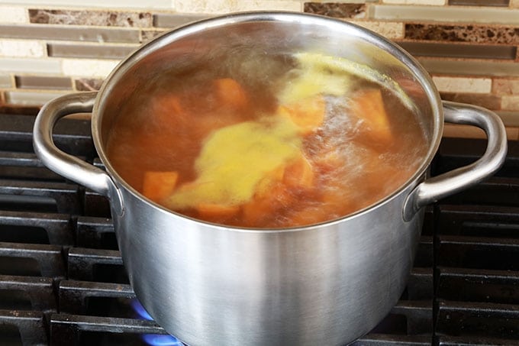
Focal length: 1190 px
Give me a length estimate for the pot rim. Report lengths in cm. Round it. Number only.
25
